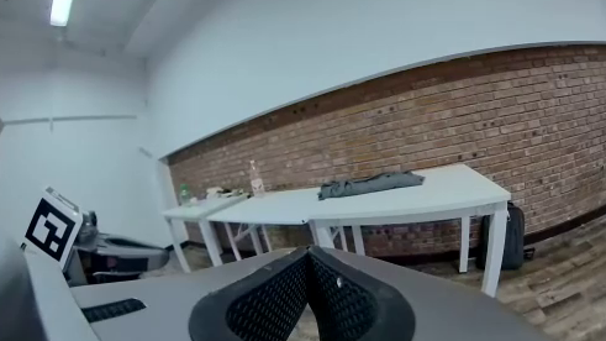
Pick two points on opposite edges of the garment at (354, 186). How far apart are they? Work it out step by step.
Real size ≈ 54.0 cm
Edge pixels: (318, 192), (420, 176)
Size in the image = √((420 - 318)² + (192 - 176)²) = 103 px
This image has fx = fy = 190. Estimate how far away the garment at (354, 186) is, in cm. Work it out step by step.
Distance from the camera = focal length · real size / size in the image = 190 · 54.0 / 103 = 99.6 cm
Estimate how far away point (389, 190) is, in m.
0.879
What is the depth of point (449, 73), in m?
0.992
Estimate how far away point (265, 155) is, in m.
1.667
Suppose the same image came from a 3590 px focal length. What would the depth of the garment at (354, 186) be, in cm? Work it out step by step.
Distance from the camera = focal length · real size / size in the image = 3590 · 54.0 / 103 = 1882.1 cm
